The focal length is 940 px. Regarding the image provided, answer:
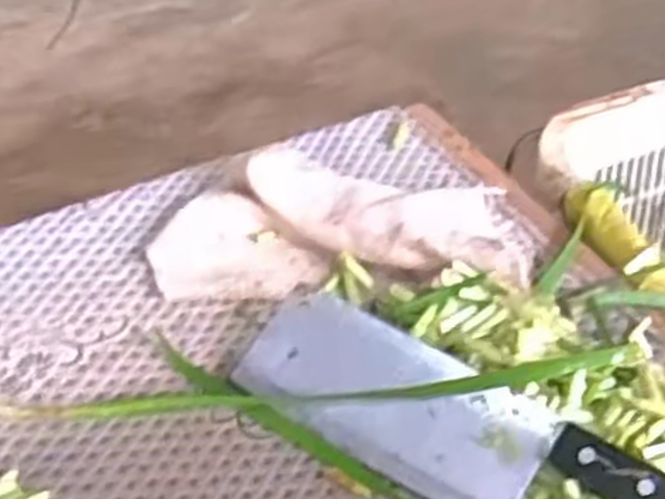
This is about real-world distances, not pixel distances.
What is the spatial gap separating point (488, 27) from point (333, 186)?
105.5 centimetres

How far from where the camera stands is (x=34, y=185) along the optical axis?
4.440ft

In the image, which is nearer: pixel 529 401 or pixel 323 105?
pixel 529 401

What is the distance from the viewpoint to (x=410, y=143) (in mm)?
704

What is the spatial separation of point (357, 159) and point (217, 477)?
0.277m

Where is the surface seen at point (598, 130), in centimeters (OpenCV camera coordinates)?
(21.2, -9.6, 73.8)

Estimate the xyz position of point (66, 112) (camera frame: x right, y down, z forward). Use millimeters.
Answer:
(-373, -196, 1463)

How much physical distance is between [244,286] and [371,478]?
0.158 metres

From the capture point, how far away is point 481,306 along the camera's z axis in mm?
530

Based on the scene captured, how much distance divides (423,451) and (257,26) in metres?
1.285

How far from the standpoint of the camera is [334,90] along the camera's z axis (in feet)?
4.848

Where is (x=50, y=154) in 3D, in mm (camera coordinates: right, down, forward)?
(-377, -128, 1394)

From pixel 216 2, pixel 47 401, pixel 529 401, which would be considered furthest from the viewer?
pixel 216 2

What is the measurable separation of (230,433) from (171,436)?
3.0 centimetres

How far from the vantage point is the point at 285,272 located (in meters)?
0.597

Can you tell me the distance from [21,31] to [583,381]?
139.9cm

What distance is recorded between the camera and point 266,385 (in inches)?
20.55

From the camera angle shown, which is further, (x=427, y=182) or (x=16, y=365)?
(x=427, y=182)

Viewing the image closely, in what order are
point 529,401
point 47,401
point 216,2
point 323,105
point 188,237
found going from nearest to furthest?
1. point 529,401
2. point 47,401
3. point 188,237
4. point 323,105
5. point 216,2

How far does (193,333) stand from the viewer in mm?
572

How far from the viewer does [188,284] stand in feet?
1.955

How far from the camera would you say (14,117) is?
57.24 inches
